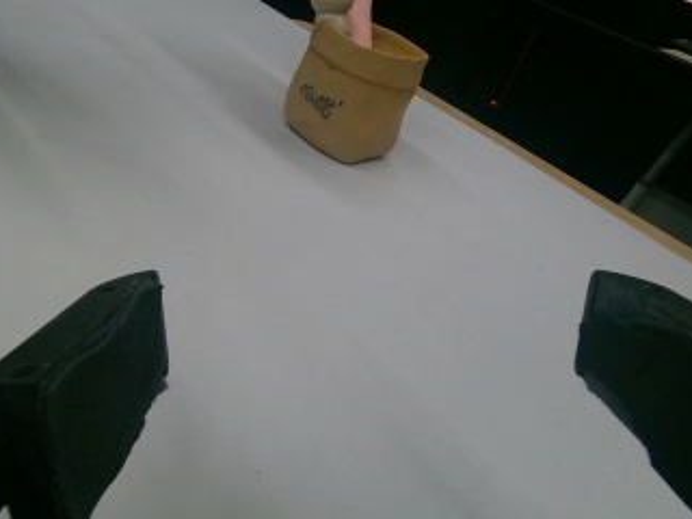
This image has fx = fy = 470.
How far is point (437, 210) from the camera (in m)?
0.313
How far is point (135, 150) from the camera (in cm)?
26.4
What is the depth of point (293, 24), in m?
0.589
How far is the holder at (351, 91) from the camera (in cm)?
31.5
